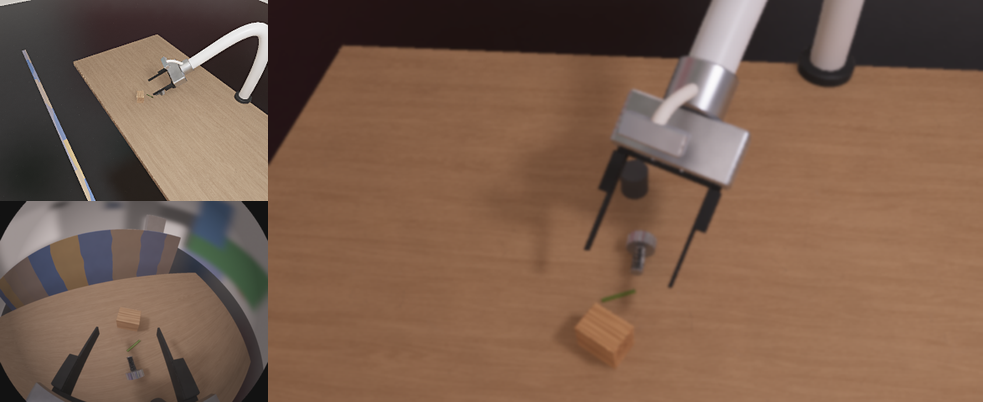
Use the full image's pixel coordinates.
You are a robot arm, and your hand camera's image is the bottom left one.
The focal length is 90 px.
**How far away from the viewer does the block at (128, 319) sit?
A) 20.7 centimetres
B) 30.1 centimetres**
A

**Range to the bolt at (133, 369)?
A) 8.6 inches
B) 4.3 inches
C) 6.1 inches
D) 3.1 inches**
C

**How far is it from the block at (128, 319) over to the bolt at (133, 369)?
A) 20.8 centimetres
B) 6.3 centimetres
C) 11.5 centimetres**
C

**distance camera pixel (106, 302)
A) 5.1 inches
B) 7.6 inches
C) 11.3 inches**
C

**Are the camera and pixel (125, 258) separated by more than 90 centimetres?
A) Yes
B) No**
B

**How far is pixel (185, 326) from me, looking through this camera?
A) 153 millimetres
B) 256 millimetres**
B

